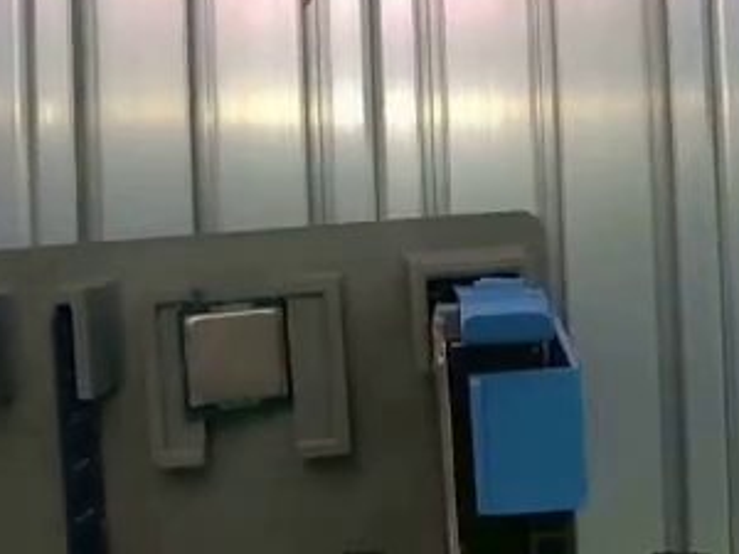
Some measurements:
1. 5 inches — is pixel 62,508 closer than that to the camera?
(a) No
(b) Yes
(a) No
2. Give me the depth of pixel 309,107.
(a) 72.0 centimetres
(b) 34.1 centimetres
(b) 34.1 centimetres
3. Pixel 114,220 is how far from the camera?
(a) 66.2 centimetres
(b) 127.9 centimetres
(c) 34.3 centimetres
(c) 34.3 centimetres
